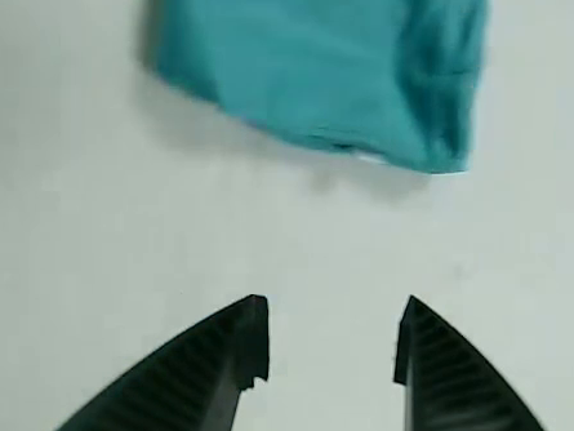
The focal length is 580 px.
The spot at column 428, row 249 is at a depth of 32.8 cm.
The real-world distance between the spot at column 159, row 225 and the teal shirt at pixel column 328, row 31 is approximately 12.9 cm.
The teal shirt at pixel column 328, row 31 is at a depth of 29.4 cm.
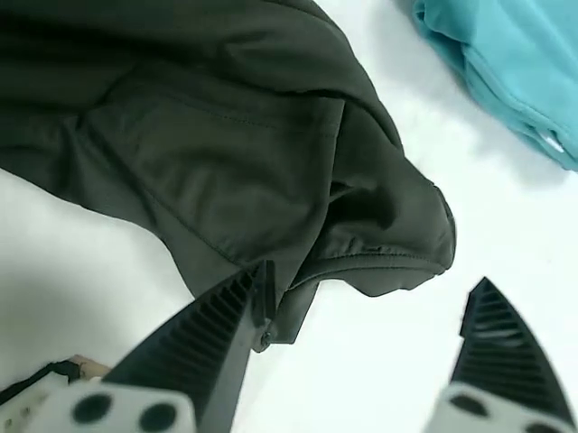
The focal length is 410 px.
The dark shirt at pixel column 226, row 134 is at a depth of 20.4 cm.
The real-world distance between the teal shirt at pixel column 515, row 64 and the dark shirt at pixel column 226, row 134 is approximately 15.9 cm.
The teal shirt at pixel column 515, row 64 is at a depth of 21.9 cm.
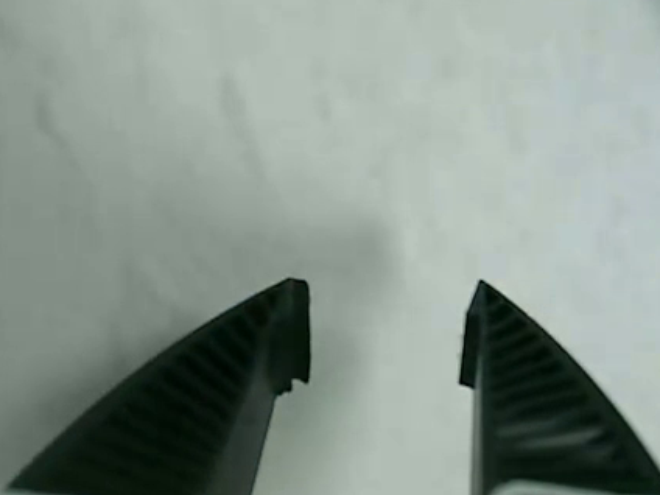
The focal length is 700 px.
The white table at pixel column 147, row 64 is at a depth of 14.9 cm.
The real-world distance between the white table at pixel column 147, row 64 and the spot at column 25, row 421 is approximately 7.6 cm.
The spot at column 109, row 461 is at a depth of 8.9 cm.
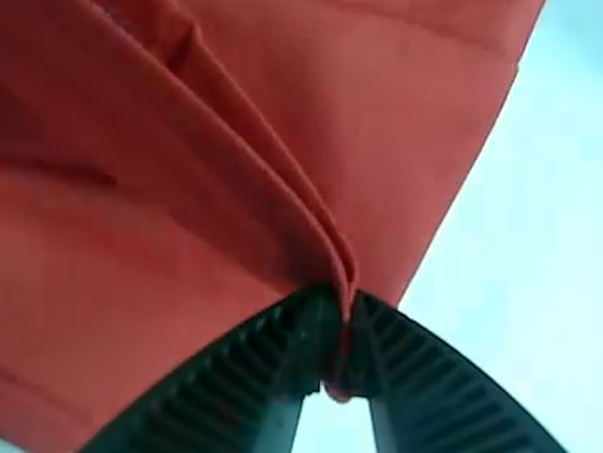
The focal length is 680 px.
The spot at column 364, row 334 is at a depth of 11.9 cm.
The real-world distance between the spot at column 402, row 238 and the spot at column 539, row 299 is approximately 5.0 cm.
The spot at column 539, row 299 is at a depth of 20.1 cm.
